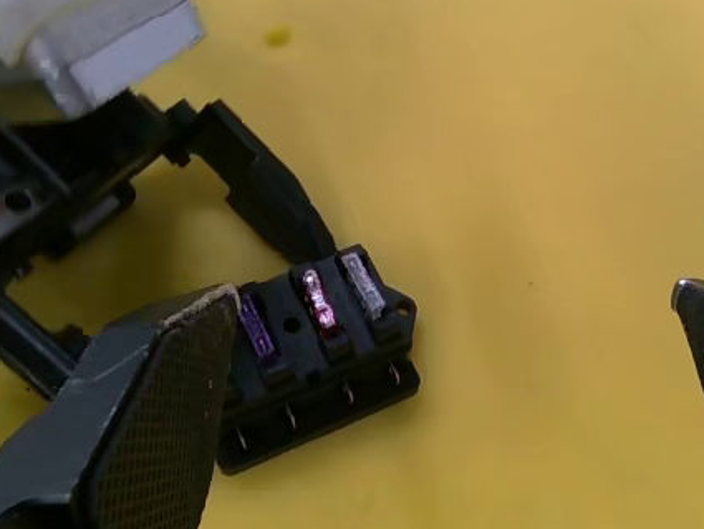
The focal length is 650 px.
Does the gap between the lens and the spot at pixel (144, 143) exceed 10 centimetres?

yes

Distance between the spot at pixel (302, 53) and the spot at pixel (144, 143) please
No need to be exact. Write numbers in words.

ten centimetres

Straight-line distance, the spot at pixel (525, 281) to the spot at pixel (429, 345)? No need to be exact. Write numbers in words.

four centimetres

